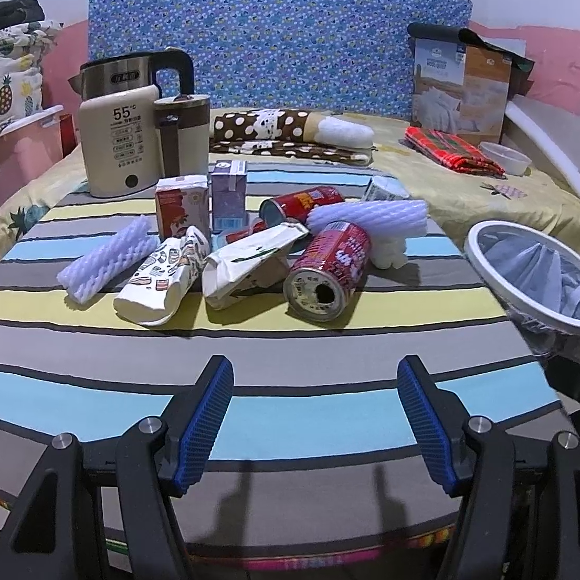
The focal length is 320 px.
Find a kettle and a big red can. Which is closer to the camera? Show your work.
Kettle: at (133, 71), depth ≈ 33.4 cm
Big red can: at (319, 286), depth ≈ 23.5 cm
Comparison: 23.5 < 33.4
Answer: big red can
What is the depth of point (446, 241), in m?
0.38
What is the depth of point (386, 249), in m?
0.30
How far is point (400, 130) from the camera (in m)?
1.33
